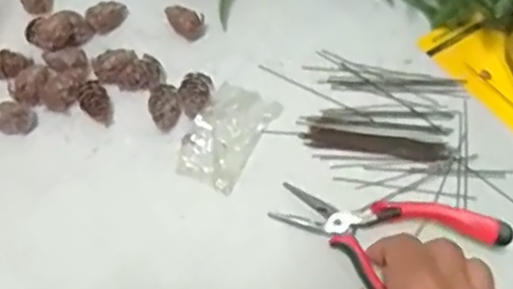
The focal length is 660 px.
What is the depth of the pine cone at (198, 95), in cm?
49.9
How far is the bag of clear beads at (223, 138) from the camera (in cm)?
48.8
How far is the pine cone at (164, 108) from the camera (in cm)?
48.9
